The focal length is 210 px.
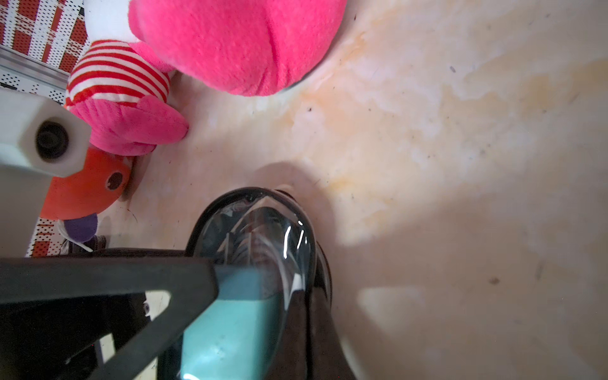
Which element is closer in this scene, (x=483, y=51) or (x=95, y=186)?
(x=483, y=51)

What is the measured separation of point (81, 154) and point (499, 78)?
0.698 feet

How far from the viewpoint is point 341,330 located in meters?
0.10

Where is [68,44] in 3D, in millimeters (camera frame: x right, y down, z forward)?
(-543, -302, 484)

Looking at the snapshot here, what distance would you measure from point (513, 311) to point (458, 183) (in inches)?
1.67

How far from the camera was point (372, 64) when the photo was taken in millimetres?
112

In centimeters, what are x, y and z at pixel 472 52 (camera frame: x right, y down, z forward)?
(6.8, -5.1, 8.7)

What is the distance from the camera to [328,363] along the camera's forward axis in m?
0.06

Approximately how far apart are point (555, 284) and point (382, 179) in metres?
0.06

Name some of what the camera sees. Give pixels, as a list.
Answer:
- teal plug adapter (229, 323)

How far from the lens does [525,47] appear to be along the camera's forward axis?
0.08 m

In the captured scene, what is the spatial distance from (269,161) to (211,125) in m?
0.09

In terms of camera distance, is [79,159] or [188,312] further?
[79,159]

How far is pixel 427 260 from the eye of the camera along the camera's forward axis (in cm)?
8.5

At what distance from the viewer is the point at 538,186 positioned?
70 mm

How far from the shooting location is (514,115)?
0.251ft

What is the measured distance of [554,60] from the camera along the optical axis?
0.239 feet

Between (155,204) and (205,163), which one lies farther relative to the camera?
(155,204)
